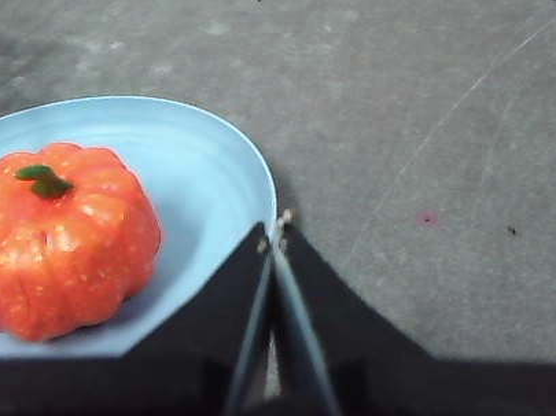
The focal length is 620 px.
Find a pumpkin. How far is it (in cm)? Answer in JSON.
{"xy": [52, 239], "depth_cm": 22.4}
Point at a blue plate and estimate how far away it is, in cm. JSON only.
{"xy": [195, 164], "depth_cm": 32.9}
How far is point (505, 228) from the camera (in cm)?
28.3
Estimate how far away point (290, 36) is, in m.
0.45
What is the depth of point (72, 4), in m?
0.53
